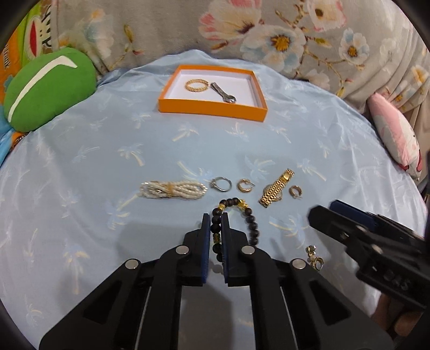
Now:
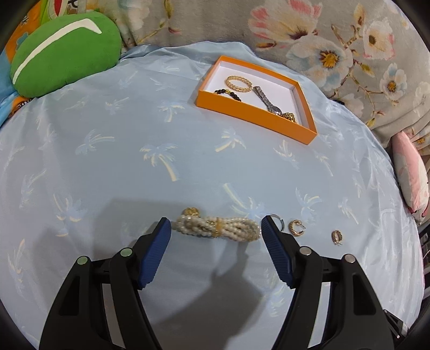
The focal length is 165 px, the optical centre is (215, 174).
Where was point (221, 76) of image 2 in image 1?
[181, 82]
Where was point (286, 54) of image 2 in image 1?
[240, 49]
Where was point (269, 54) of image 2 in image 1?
[225, 53]
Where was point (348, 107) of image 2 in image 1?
[314, 82]
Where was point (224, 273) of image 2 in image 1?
[178, 223]
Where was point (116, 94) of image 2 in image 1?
[97, 116]
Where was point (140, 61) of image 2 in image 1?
[113, 85]
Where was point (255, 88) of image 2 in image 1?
[212, 85]
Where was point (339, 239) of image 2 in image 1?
[299, 193]
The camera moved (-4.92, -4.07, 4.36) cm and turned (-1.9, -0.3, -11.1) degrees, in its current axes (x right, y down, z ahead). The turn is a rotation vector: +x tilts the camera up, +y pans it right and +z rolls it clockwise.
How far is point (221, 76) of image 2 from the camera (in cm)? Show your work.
Match in image 1: (181, 82)
Lens distortion: too large to triangulate
Estimated depth ≈ 31.8 cm
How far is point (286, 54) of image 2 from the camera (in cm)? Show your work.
Match in image 1: (240, 49)
Lens distortion: too large to triangulate
Estimated depth ≈ 35.2 cm
